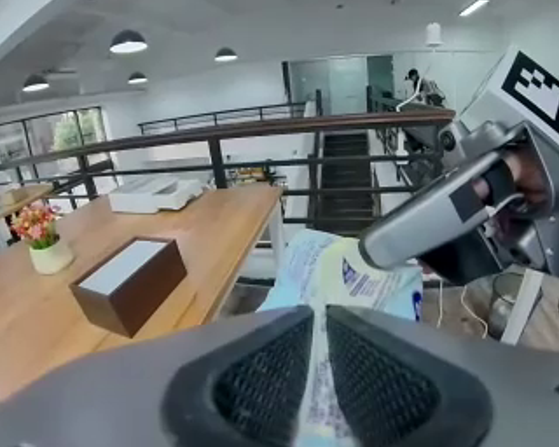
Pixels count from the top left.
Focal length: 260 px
Question: distance from camera to the point at 329,121 in m? Digits only.
Answer: 1.13

Question: What distance is the point at 240,34 from the camera at in m? Digits only.
Answer: 5.30

Question: camera to the point at 484,0 distance pls
(in m) Digits only.
Answer: 2.73

Question: What depth would a depth sensor at the camera report for the point at 477,288 in m? Digits only.
Answer: 1.27

Question: Estimate the distance between the camera and the point at 355,103. (in m) Digits only.
Answer: 6.15

Question: Compared with the point at 233,46, is the point at 121,236 closer to the camera? Write 1 for yes and 0 for no.
Answer: 1

